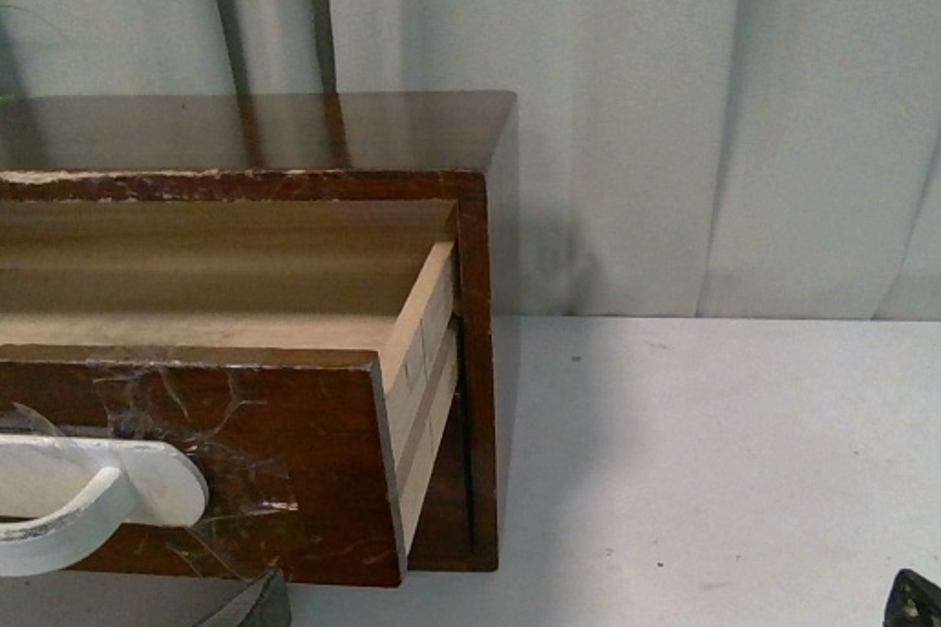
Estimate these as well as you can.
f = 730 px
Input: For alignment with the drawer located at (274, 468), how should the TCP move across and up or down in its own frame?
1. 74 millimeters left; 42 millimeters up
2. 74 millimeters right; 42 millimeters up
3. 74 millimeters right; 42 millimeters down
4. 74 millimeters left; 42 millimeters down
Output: 4
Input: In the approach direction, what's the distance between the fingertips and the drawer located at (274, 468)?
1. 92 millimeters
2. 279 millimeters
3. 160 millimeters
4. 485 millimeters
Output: 1
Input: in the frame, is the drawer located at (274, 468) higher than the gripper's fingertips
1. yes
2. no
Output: 1
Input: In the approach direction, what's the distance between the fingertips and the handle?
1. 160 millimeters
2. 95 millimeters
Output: 2
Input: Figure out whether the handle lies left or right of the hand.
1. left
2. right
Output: 1
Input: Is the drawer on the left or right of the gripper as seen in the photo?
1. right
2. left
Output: 2
